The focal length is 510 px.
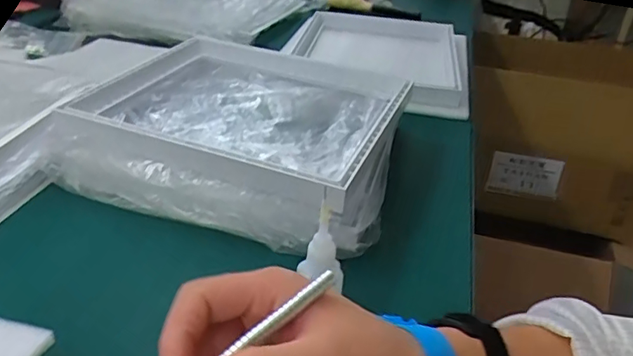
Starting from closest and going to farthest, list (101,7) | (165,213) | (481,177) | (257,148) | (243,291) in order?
(243,291) → (165,213) → (257,148) → (101,7) → (481,177)

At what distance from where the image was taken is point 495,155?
1033 mm

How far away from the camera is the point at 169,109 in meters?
0.595

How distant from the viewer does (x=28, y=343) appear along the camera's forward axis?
1.122 feet

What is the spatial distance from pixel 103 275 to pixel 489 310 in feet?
3.407

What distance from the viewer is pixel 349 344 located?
22.8 centimetres

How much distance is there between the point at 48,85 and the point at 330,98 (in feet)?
1.087

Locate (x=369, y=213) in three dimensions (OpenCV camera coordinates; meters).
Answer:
(0.051, 0.034, 0.490)

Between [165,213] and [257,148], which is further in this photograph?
[257,148]

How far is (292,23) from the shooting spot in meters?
0.951

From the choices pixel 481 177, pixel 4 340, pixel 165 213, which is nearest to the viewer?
pixel 4 340

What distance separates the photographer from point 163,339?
0.214 metres

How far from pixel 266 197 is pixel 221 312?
23.6cm

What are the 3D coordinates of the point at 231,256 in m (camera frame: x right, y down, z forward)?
(-0.076, 0.070, 0.450)

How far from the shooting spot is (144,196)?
0.490 m

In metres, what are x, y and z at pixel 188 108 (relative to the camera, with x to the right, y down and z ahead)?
(-0.153, -0.083, 0.602)

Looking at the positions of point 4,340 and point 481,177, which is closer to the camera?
point 4,340

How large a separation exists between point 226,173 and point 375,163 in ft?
0.541

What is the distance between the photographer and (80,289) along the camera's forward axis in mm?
414

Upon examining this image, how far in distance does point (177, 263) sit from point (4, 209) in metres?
0.188

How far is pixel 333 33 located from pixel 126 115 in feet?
1.466

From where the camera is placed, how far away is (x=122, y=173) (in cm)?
48.9

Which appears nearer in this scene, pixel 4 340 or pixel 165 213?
pixel 4 340
